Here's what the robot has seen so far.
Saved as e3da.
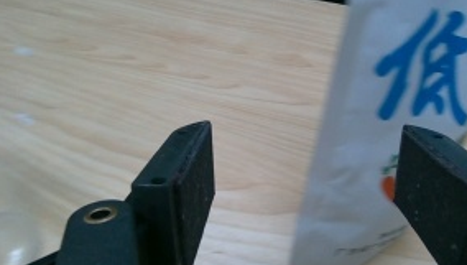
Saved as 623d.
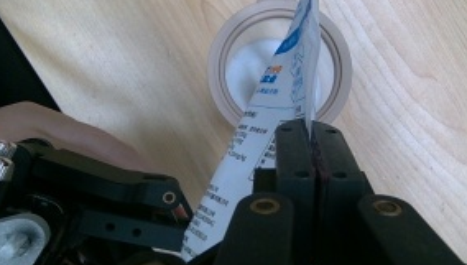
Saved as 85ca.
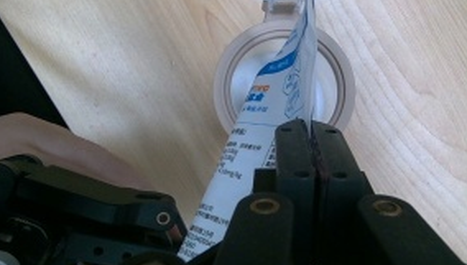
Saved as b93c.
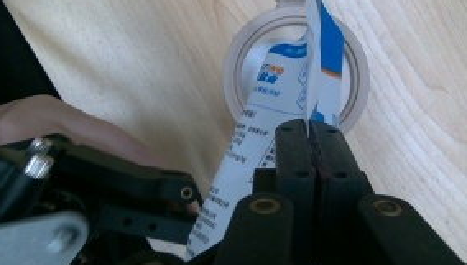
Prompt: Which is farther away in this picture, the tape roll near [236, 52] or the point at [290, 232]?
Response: the tape roll near [236, 52]

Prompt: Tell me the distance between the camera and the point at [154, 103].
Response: approx. 285 millimeters

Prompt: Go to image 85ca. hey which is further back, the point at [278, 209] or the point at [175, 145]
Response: the point at [175, 145]

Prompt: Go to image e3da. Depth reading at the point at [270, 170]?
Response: approx. 235 millimeters

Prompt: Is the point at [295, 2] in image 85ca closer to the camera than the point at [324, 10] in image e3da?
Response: yes

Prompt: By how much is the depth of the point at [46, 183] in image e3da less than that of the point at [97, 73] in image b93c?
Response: 47 millimeters

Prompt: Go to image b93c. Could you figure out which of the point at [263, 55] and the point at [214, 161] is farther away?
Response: the point at [214, 161]

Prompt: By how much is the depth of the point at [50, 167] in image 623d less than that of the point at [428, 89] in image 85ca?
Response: 143 millimeters

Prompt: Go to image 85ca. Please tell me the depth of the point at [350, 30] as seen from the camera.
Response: approx. 285 millimeters

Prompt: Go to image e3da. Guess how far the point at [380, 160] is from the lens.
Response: approx. 137 millimeters

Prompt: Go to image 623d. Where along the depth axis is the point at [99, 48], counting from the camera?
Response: approx. 293 millimeters

